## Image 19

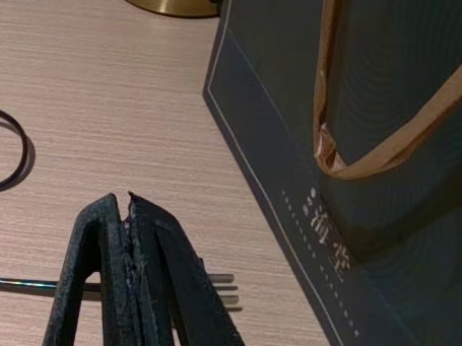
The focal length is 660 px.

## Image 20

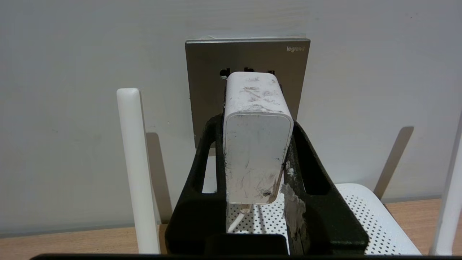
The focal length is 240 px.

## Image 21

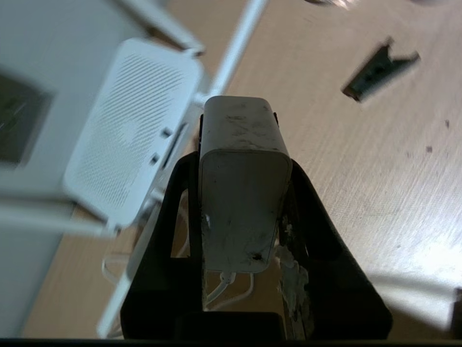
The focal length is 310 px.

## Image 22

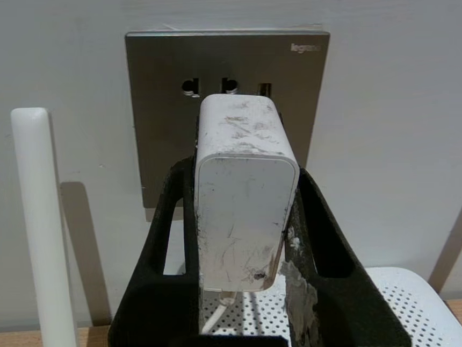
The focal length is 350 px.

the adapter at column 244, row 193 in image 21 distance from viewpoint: 10 cm
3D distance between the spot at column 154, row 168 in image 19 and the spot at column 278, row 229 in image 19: 8 cm
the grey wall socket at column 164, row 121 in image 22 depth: 17 cm
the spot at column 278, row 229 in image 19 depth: 35 cm
